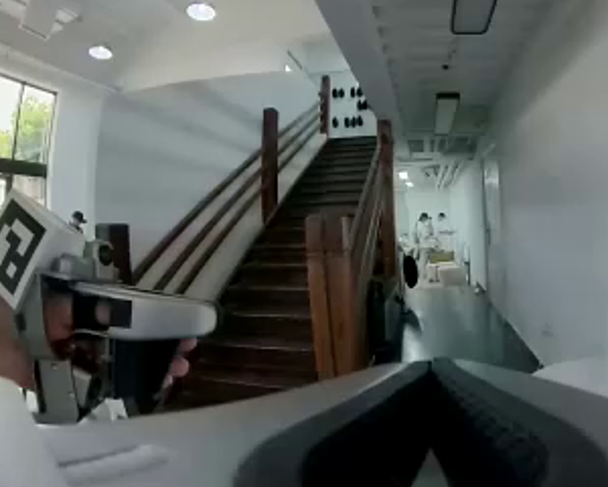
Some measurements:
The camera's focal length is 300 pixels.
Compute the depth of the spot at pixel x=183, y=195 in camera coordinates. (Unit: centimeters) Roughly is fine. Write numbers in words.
Two hundred sixty-four centimetres.

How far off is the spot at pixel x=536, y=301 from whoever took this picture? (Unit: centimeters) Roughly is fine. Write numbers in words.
One hundred ninety-five centimetres.

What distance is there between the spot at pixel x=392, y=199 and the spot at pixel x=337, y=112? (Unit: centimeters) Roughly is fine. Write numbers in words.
Four hundred seventy-seven centimetres.

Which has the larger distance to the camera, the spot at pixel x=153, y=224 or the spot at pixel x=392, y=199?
The spot at pixel x=392, y=199.

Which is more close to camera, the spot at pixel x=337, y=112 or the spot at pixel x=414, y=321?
The spot at pixel x=414, y=321.

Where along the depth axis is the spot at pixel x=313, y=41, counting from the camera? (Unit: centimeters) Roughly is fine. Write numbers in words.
Six hundred forty-four centimetres.

